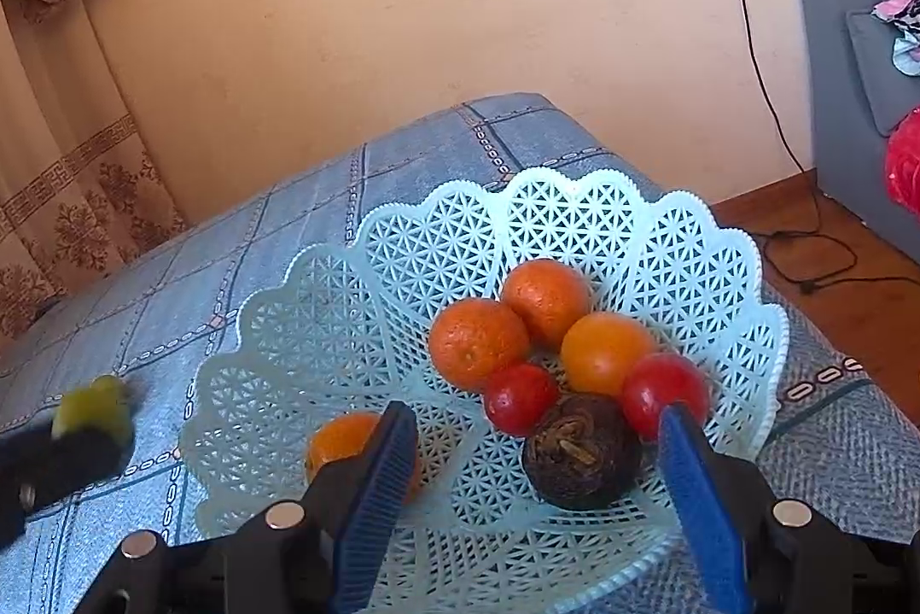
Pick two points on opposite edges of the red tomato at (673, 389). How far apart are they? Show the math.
Actual size: about 2.7 cm
Endpoints: (621, 406), (704, 380)
Size in pixels = sqrt((704 - 621)^2 + (406 - 380)^2) = 87 px
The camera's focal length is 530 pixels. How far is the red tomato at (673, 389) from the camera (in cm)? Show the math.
Distance = focal length * actual size / size in pixels = 530 * 2.7 / 87 = 16.4 cm
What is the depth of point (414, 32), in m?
1.035
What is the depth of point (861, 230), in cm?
129.7
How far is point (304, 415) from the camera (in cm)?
19.9
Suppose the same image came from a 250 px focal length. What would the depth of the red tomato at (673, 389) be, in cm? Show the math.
Distance = focal length * actual size / size in pixels = 250 * 2.7 / 87 = 7.8 cm
